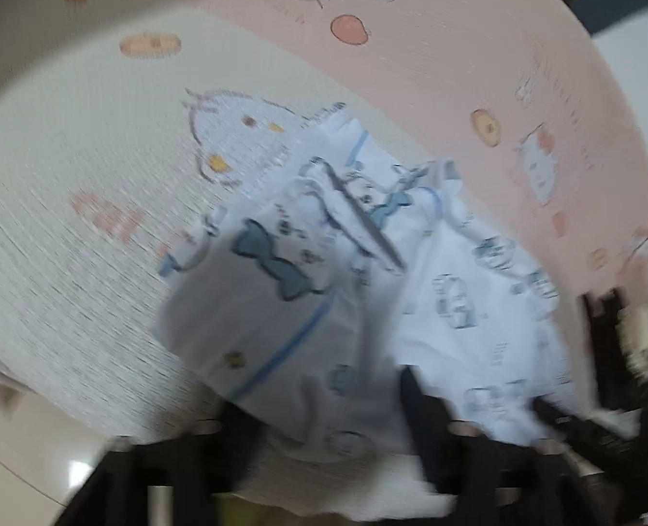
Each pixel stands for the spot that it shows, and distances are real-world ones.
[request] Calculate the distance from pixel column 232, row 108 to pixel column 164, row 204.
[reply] 10.1 centimeters
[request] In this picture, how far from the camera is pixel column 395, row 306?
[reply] Somewhere near 15.9 centimeters.
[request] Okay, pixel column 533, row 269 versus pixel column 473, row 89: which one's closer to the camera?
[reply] That would be pixel column 533, row 269.
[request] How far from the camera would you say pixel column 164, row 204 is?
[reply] Maybe 13.5 centimeters.
